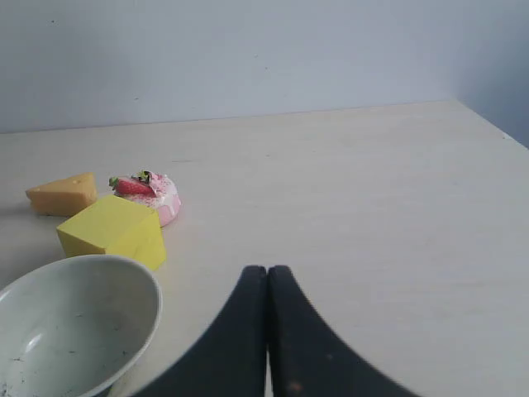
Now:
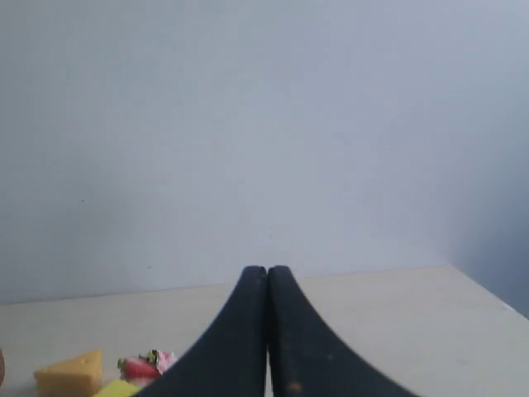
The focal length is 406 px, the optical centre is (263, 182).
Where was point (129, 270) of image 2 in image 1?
[115, 99]
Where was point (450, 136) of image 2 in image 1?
out of view
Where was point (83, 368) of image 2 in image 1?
[76, 187]
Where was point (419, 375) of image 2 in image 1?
[411, 197]
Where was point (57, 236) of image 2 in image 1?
[30, 58]
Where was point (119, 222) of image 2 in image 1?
[96, 44]
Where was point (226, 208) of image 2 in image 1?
[216, 29]
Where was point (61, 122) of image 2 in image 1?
out of view
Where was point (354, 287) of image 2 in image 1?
[351, 119]
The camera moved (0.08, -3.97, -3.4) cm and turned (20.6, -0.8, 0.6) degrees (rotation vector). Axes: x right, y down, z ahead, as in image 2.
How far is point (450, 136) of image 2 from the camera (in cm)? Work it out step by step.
In image 1: out of view, so can't triangulate
Estimated depth ≈ 68.0 cm
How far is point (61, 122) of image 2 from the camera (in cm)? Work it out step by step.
In image 1: out of view, so can't triangulate
Estimated depth ≈ 61.6 cm
